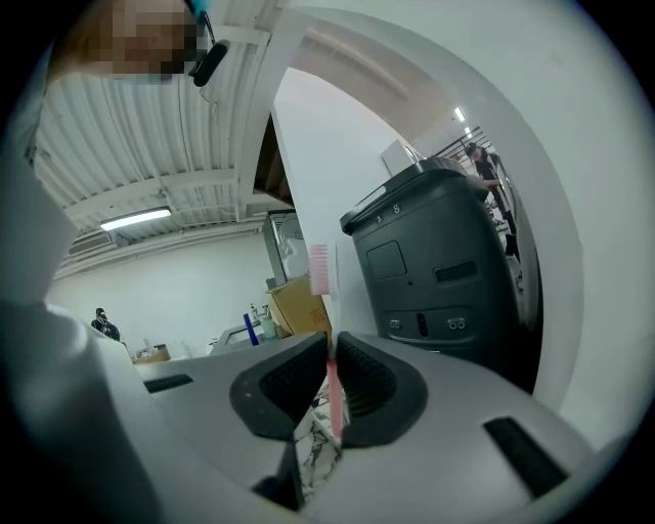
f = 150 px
the pink toothbrush at (319, 269) camera range ... 0.10 m.
nearest pick (the point at (215, 202), the point at (248, 261)) ... The point at (215, 202).
range to the point at (348, 166) ... 1.14 m.
